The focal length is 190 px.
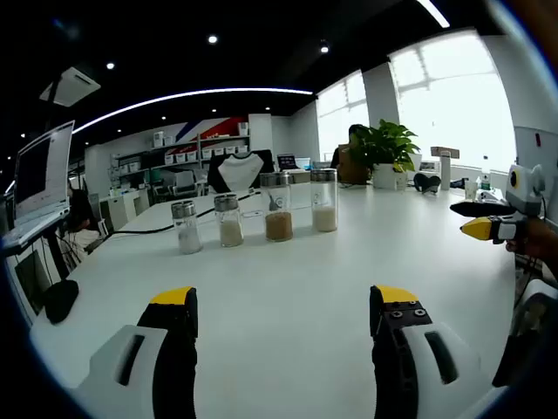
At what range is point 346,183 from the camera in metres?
1.07

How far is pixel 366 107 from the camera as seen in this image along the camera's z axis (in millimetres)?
2658

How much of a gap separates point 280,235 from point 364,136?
0.79m

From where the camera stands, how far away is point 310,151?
4653 mm

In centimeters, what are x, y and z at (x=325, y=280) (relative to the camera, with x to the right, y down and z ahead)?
(4.9, 8.7, 20.7)

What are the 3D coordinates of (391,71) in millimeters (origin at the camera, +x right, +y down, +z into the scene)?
(1627, -2093, 1850)

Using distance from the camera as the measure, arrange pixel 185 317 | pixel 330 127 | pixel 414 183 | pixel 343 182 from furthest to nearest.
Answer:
1. pixel 330 127
2. pixel 343 182
3. pixel 414 183
4. pixel 185 317

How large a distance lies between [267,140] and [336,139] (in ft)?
7.17

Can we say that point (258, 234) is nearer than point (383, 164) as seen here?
Yes

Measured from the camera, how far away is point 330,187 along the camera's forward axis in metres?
0.34

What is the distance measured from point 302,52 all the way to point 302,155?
3002 mm

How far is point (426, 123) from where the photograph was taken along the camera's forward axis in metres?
1.70

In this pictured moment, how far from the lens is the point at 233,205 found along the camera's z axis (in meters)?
0.31

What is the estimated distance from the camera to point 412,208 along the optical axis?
47.0cm

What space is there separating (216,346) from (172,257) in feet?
0.70

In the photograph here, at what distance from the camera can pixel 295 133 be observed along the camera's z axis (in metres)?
5.26

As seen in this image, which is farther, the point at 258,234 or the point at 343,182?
the point at 343,182
